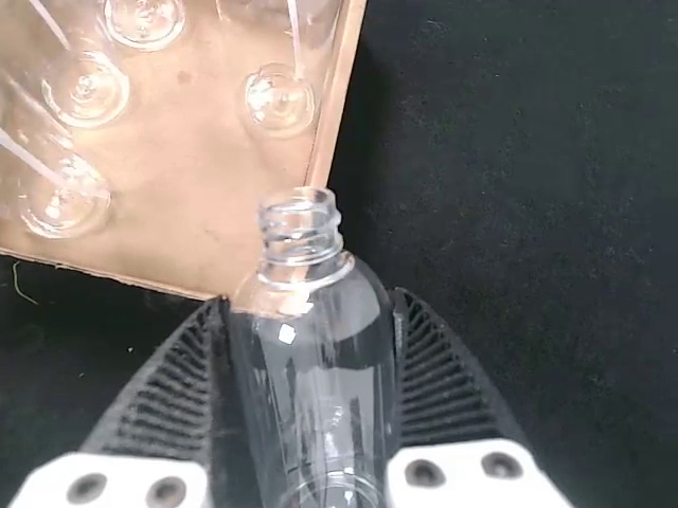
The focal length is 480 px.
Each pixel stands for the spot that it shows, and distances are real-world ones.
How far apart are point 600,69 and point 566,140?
0.156 ft

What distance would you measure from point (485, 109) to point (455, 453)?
21.1 cm

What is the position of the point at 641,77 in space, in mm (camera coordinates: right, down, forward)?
(169, -94, 264)

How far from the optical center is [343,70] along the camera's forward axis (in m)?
0.191

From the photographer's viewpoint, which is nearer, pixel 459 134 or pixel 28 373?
pixel 28 373

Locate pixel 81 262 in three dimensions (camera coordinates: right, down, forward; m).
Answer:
(-0.113, 0.006, 0.217)

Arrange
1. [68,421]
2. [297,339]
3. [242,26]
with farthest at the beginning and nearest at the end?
1. [242,26]
2. [68,421]
3. [297,339]

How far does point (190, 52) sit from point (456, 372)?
208 mm

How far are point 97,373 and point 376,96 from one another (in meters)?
0.185

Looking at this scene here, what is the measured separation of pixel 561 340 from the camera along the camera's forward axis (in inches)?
9.23

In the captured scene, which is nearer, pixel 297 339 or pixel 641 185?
pixel 297 339

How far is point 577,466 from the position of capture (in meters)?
0.224

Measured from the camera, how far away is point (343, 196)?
0.236 m

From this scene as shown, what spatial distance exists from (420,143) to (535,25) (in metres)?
0.096

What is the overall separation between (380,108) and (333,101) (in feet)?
0.212

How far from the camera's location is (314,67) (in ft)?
0.798

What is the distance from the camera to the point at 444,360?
0.340 ft

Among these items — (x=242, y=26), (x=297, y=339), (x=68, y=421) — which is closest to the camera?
(x=297, y=339)

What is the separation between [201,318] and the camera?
12.3 centimetres

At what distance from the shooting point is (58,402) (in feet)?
0.677

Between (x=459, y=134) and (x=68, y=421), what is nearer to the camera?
(x=68, y=421)

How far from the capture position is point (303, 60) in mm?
243

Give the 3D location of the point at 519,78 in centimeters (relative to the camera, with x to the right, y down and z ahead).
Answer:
(9.9, -9.0, 25.7)
